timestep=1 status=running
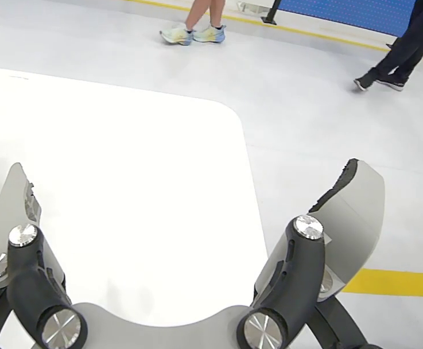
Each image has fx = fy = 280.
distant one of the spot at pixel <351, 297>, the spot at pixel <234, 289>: The spot at pixel <351, 297>
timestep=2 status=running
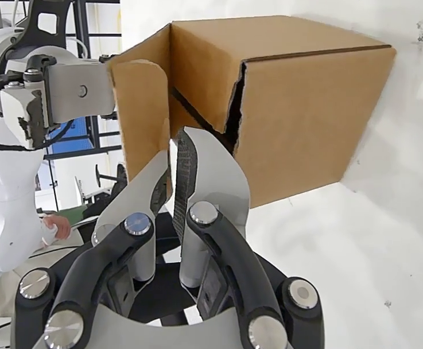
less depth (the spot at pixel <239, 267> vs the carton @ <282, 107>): The spot at pixel <239, 267>
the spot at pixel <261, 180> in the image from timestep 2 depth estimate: 5.6 in
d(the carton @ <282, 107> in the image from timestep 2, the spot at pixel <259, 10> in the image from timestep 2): 5.3 in
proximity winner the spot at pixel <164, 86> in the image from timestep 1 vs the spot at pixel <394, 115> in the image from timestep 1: The spot at pixel <164, 86> in the image from timestep 1
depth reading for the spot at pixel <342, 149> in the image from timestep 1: 65.8 in
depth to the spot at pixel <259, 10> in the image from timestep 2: 8.0 in
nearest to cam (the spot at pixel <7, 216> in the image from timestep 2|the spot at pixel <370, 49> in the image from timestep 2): The spot at pixel <370, 49> in the image from timestep 2
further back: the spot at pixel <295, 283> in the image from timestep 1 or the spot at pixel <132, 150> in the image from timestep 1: The spot at pixel <132, 150> in the image from timestep 1
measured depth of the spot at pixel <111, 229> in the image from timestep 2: 3.2 in
